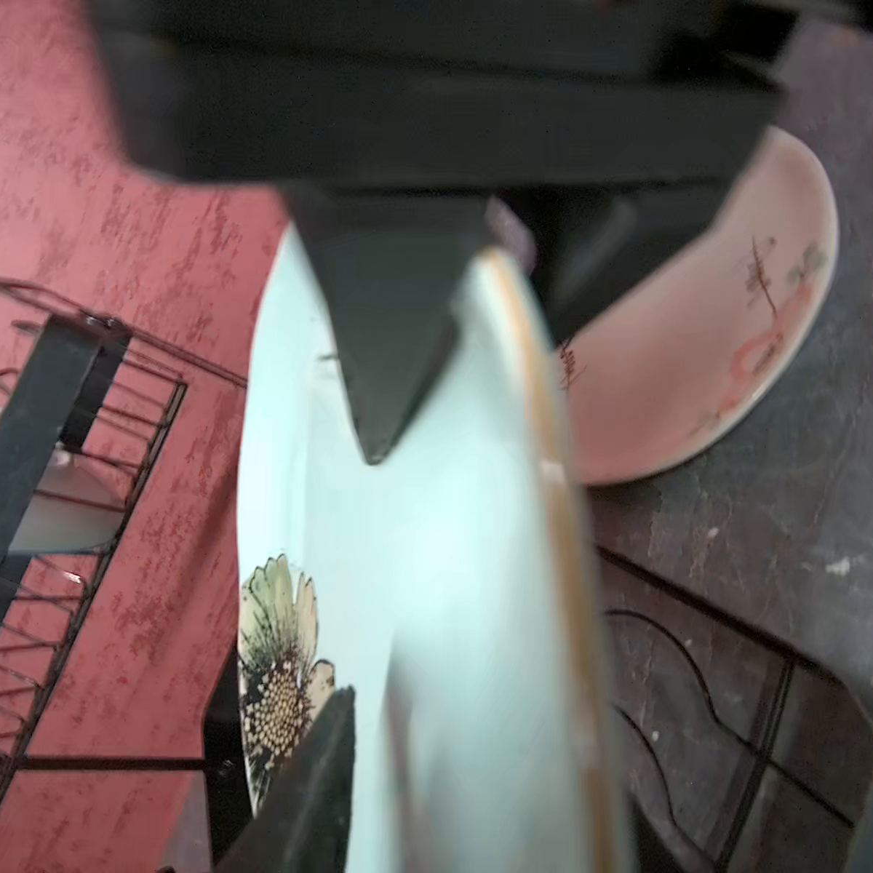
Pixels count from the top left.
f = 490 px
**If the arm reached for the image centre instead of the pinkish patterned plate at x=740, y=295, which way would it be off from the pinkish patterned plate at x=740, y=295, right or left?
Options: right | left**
left

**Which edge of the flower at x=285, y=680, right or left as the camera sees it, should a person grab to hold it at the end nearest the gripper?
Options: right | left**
right

